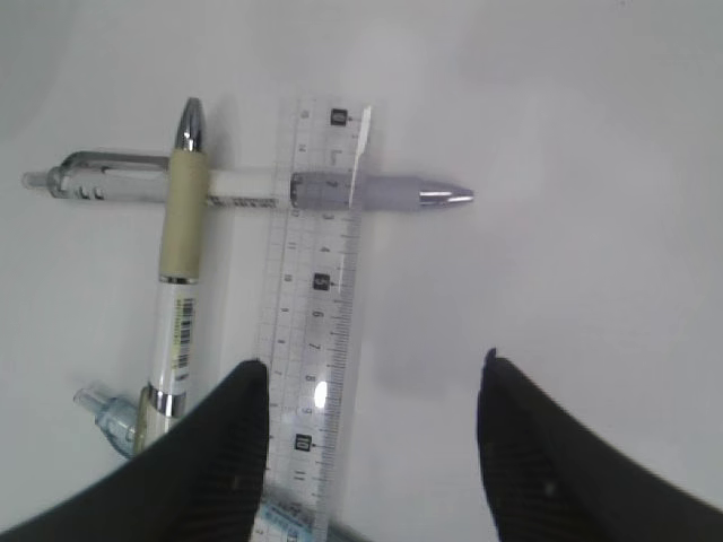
(1) Say whether the arm needs to shift left or right to align with the beige pen at x=179, y=261.
Solution: Left
(2) Give the sideways, vertical and forward/back distances from the fingertips to the grey pen at x=244, y=189. I need it in centimeters. Round it.
Solution: Left by 4 centimeters, then up by 3 centimeters, then forward by 7 centimeters
(3) how far is the beige pen at x=179, y=261 in front of gripper along the direction its pointing
I need it in centimeters. Round it.
Solution: 5 centimeters
